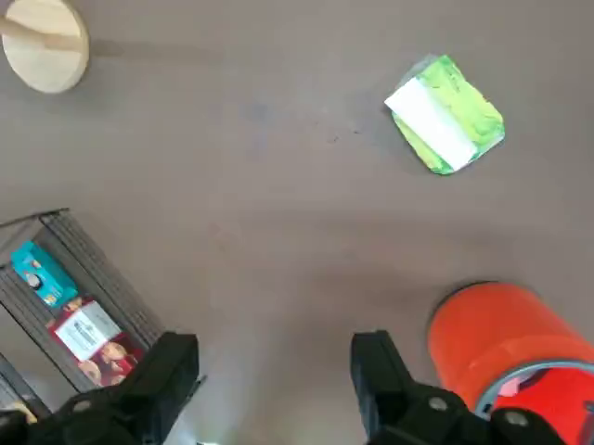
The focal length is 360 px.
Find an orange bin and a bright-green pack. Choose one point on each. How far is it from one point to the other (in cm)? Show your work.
Orange bin: at (501, 344), depth ≈ 39.1 cm
Bright-green pack: at (445, 113), depth ≈ 45.5 cm
Difference in the image plane ≈ 27.6 cm
Depth difference = 45.5 - 39.1 = 6.4 cm
Total distance = √(difference in the image plane² + depth difference²) = √(27.6² + 6.4²) = 28.3 cm
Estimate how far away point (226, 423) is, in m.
0.673
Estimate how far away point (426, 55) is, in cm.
49.7
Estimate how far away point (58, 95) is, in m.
0.602
